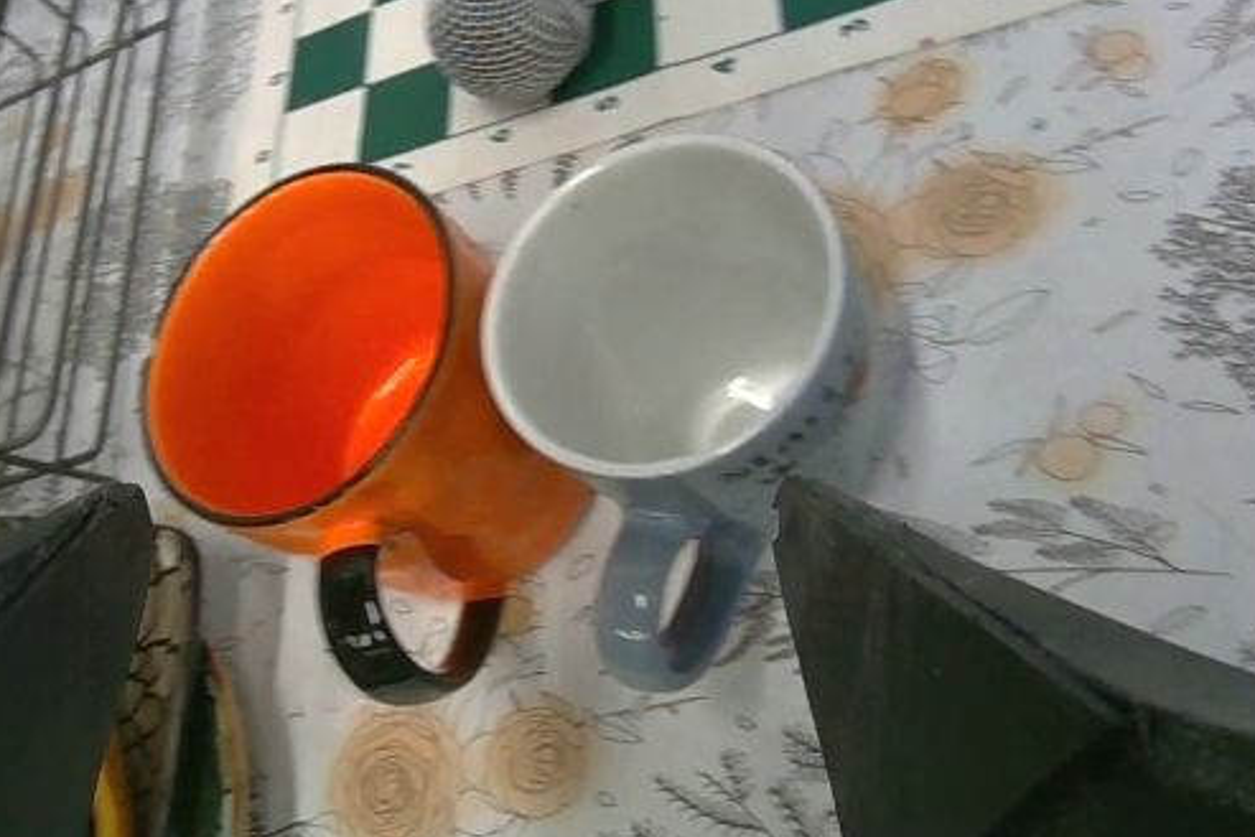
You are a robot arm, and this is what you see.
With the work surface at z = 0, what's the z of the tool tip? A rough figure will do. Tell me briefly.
The drop is 5 in.
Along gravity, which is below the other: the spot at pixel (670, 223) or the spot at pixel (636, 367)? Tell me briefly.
It's the spot at pixel (636, 367).
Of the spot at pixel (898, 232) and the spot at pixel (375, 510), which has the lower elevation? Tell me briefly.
The spot at pixel (898, 232) is lower.
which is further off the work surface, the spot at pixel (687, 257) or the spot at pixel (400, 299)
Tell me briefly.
The spot at pixel (687, 257) is higher.
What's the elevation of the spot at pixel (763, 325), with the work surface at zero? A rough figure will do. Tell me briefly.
It's 1 in up.
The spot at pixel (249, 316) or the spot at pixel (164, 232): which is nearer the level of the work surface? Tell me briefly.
The spot at pixel (164, 232) is lower.
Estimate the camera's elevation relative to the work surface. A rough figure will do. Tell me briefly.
It's 10 in up.
